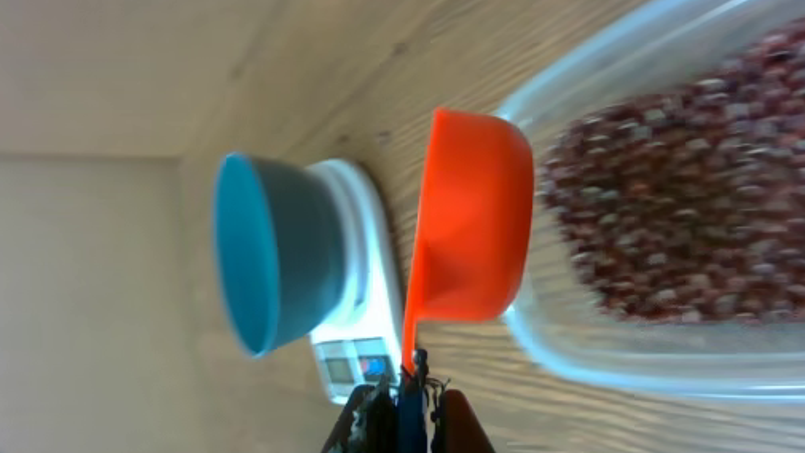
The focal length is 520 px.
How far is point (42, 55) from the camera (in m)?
0.63
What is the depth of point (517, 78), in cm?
30.0
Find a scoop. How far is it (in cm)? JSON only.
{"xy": [474, 214], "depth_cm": 13.0}
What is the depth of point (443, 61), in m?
0.35
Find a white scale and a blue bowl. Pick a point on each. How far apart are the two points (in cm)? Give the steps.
White scale: at (357, 337), depth ≈ 43.9 cm
Blue bowl: at (279, 251), depth ≈ 35.4 cm
Difference across the image ≈ 8.8 cm
Depth difference = 43.9 − 35.4 = 8.5 cm
Distance = √(difference across the image² + depth difference²) = √(8.8² + 8.5²) = 12.2 cm
